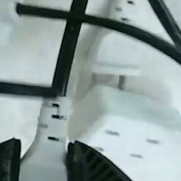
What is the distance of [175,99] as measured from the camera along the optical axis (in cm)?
18.0

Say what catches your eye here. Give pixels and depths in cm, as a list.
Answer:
- white plug (45, 179): 12.2 cm
- socket block (132, 124): 14.8 cm

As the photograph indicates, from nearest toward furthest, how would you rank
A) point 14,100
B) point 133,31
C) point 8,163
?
point 8,163
point 133,31
point 14,100

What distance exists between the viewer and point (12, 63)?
0.165m

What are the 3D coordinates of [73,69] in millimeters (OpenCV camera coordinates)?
(-8, -10, 167)

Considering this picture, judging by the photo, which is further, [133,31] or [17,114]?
[17,114]

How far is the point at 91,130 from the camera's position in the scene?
0.486 ft

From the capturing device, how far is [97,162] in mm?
120

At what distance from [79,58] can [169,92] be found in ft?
0.160

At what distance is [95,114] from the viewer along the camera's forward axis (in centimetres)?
14.8

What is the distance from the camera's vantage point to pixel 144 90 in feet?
0.580

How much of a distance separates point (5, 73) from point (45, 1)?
0.039 m

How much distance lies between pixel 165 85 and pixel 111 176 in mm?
77

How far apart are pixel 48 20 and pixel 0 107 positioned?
5.1cm

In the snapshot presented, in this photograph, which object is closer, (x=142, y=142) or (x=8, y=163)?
(x=8, y=163)

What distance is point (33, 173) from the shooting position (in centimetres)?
12.2

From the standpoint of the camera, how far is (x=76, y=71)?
6.58 inches

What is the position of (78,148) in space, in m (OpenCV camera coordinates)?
(-0.004, 0.021, 0.128)
